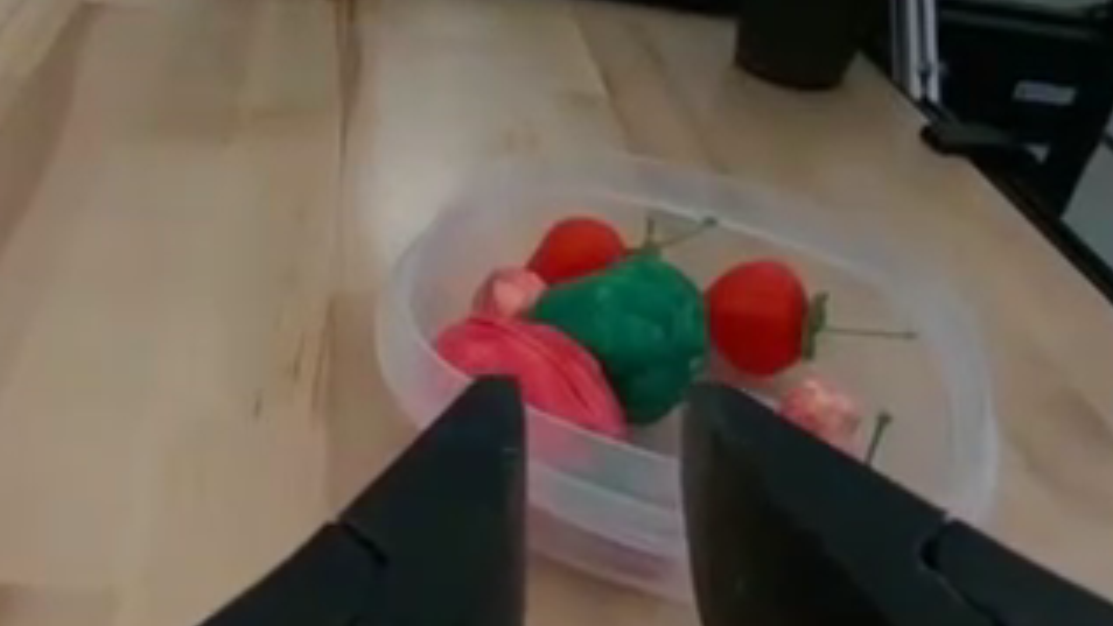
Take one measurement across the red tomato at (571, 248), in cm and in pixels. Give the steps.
Real span ~ 3.2 cm
Opposite edges: (528, 263), (618, 233)
Apparent span = sqrt((618 - 528)**2 + (263 - 233)**2) = 95 px
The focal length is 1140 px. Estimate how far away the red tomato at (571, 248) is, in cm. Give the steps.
Depth = focal length * real span / apparent span = 1140 * 3.2 / 95 = 38.4 cm
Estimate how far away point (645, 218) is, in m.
0.410
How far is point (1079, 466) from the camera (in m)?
0.394
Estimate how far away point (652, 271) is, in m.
0.346
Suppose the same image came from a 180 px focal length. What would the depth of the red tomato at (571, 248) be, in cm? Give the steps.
Depth = focal length * real span / apparent span = 180 * 3.2 / 95 = 6.1 cm
